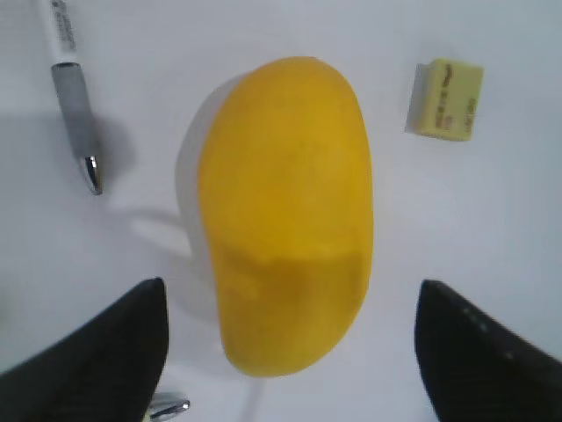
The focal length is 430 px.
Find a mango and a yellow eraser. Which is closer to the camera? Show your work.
Mango: pixel (285, 210), depth: about 14.2 cm
Yellow eraser: pixel (447, 98), depth: about 18.3 cm
Depths: 14.2 < 18.3
Closer: mango
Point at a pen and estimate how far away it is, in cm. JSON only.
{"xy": [72, 96], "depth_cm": 17.8}
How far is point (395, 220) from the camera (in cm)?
19.6
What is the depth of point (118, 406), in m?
0.091
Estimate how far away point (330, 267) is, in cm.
14.5
